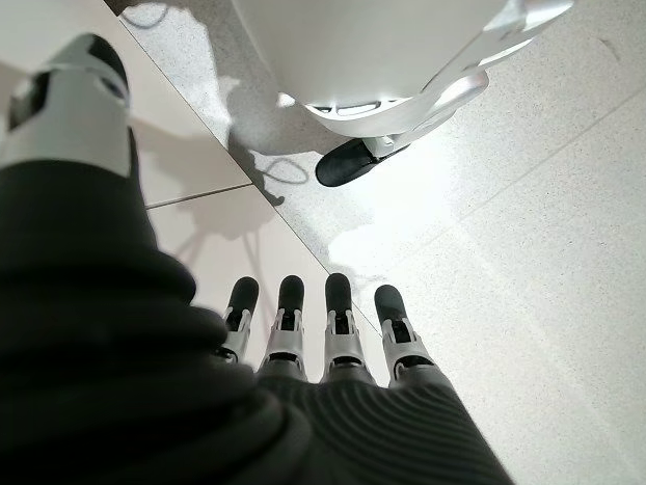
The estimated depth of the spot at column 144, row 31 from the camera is 21 inches.
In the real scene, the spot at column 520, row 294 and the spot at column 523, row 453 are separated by 12 inches, point to point.
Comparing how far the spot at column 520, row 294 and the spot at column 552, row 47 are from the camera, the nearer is the spot at column 552, row 47.
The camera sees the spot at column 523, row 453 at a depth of 27 inches.
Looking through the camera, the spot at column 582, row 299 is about 26 inches away.
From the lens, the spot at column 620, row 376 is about 27 inches away.
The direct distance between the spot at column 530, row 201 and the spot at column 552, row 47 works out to 10 inches.
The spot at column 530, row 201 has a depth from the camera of 24 inches.
